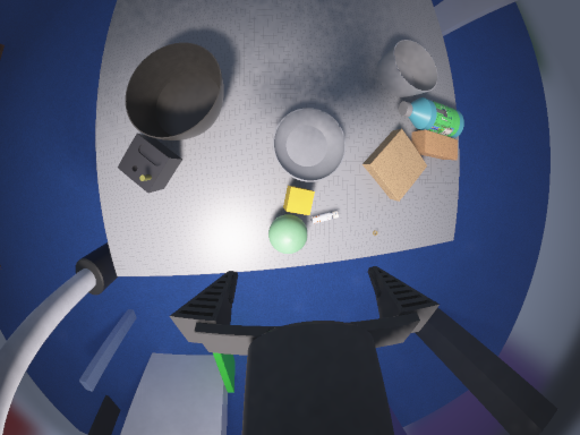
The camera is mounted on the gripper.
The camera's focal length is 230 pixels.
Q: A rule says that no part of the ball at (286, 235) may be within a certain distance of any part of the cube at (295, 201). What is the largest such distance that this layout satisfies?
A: 0.6 centimeters
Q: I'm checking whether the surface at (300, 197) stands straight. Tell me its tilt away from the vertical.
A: 90 deg
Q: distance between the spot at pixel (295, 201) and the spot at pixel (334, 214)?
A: 8.8 centimeters
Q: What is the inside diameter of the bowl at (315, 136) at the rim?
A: 12.0 centimeters
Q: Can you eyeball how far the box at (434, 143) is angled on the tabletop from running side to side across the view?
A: 3 deg
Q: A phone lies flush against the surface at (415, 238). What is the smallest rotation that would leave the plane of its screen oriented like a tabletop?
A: 0 deg
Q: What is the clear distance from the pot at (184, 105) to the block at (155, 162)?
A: 1.0 centimeters
